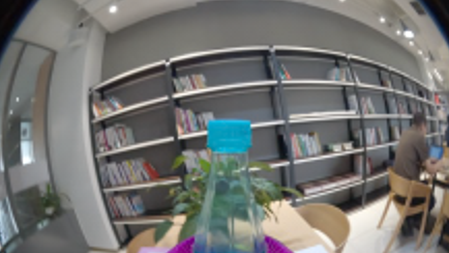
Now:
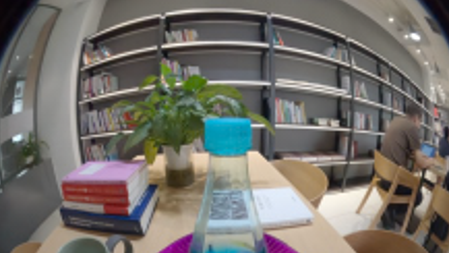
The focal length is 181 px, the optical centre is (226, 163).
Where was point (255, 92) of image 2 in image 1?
[270, 130]
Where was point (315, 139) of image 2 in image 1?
[332, 166]
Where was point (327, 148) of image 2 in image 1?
[344, 170]
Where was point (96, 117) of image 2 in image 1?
[116, 169]
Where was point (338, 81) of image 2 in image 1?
[345, 103]
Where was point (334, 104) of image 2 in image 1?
[345, 126]
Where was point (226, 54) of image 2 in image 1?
[236, 96]
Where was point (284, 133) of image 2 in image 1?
[303, 167]
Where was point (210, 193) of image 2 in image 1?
moved
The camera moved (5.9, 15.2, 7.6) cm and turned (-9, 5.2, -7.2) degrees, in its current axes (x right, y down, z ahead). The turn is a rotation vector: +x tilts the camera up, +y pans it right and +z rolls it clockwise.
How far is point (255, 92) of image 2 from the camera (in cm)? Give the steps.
In image 1: (270, 130)
Lens distortion: too large to triangulate
Estimated depth ≈ 189.9 cm
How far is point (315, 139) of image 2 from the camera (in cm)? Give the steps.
In image 1: (332, 166)
Lens distortion: too large to triangulate
Estimated depth ≈ 209.8 cm
